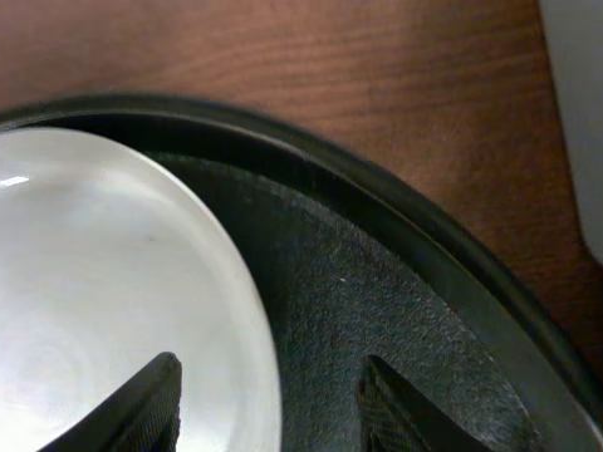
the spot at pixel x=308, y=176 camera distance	14 cm.
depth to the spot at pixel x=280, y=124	14 cm.
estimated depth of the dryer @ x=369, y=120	Not in this picture.
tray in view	1.
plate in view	1.
